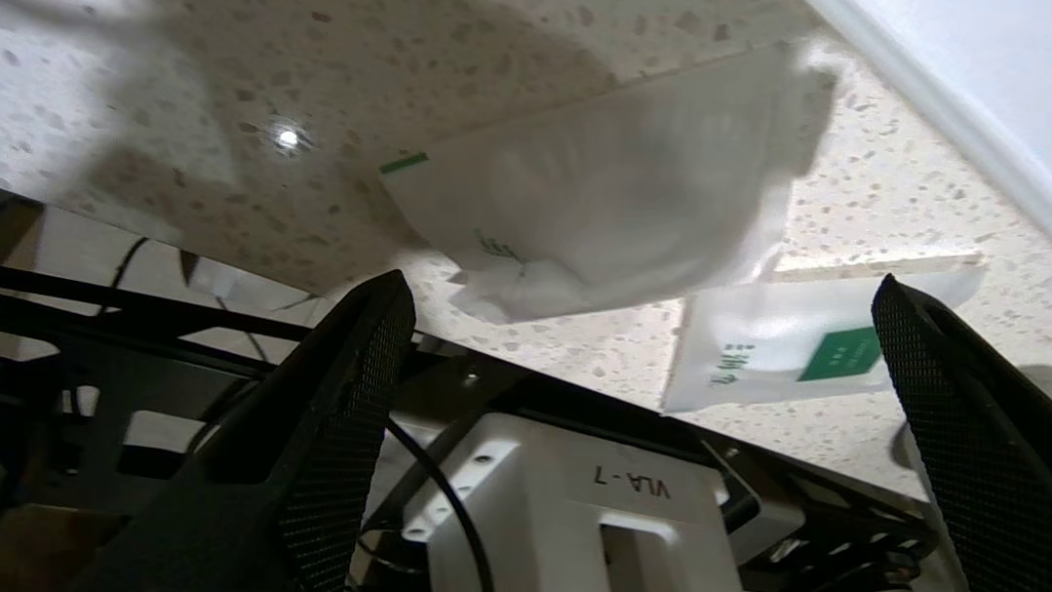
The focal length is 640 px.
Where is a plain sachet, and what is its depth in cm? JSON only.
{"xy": [612, 206], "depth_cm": 16.0}
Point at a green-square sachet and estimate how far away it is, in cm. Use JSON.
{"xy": [818, 354], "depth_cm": 21.1}
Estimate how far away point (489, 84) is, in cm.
13.8
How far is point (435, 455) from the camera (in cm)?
36.1
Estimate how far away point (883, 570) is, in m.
0.569
